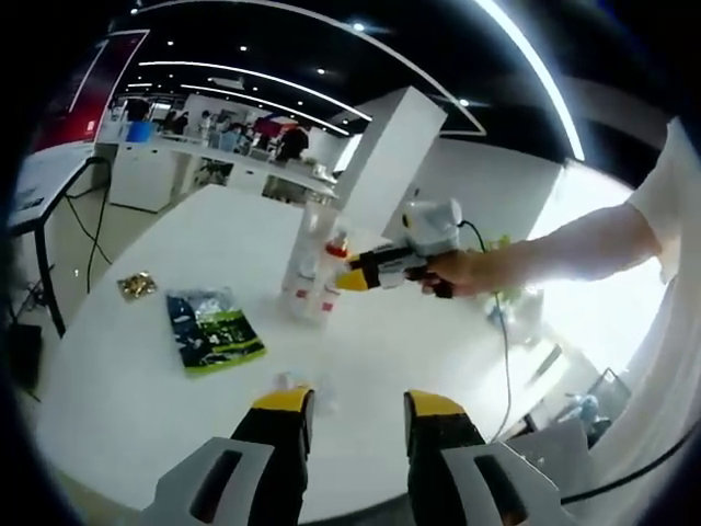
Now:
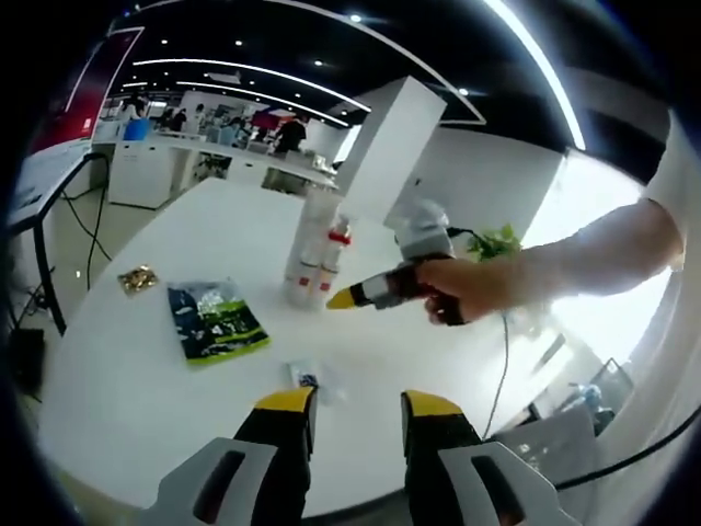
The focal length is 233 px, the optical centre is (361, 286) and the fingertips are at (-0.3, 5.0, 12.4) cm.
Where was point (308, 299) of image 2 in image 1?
[305, 311]
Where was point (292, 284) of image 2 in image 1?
[290, 296]
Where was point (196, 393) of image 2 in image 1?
[193, 401]
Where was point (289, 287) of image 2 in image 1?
[287, 299]
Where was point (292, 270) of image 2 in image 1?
[290, 281]
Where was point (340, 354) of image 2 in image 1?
[336, 365]
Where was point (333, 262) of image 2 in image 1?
[330, 276]
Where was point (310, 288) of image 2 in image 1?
[307, 301]
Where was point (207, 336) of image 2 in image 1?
[205, 345]
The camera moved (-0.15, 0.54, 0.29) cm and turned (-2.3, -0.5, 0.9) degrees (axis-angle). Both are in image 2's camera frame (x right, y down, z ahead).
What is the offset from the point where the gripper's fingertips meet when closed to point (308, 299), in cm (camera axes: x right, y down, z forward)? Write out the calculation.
Match in image 1: (305, 311)
Lens distortion: small
Without the rotation = (305, 311) rotated by (2.3, 0.5, -0.9) degrees = (308, 302)
Shift in y = 302 - 299 = 3 px, too small to triangulate
Depth by eye ~ 37.5 cm
Right of the camera ~ -8.7 cm
Down from the camera ~ 2.1 cm
Offset = (right, down, depth) - fingertips = (-8.7, 2.1, 37.5) - (-0.3, 5.0, 12.4) = (-8.4, -2.9, 25.1) cm
Between the fingers? no
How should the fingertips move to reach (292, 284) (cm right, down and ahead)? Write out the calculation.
Match in image 1: (290, 296)
Lens distortion: small
Without the rotation = (290, 296) rotated by (2.3, 0.5, -0.9) degrees = (292, 288)
Shift in y = 288 - 284 = 4 px, too small to triangulate
Depth by eye ~ 35.8 cm
Right of the camera ~ -10.9 cm
Down from the camera ~ -0.4 cm
Offset = (right, down, depth) - fingertips = (-10.9, -0.4, 35.8) - (-0.3, 5.0, 12.4) = (-10.6, -5.4, 23.4) cm
Between the fingers? no
